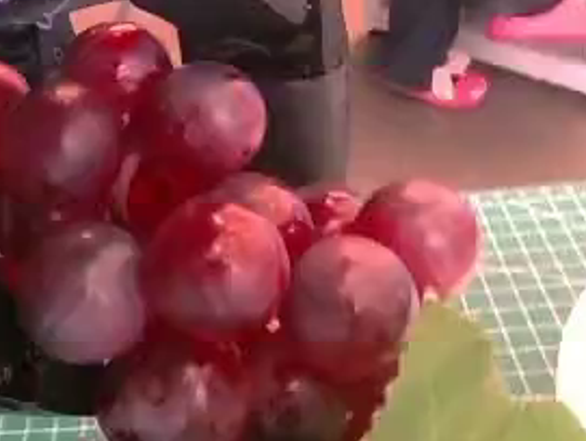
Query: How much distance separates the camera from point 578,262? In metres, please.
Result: 0.36 m
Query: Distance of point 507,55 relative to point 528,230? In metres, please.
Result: 1.72 m
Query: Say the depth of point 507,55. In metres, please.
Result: 2.00 m
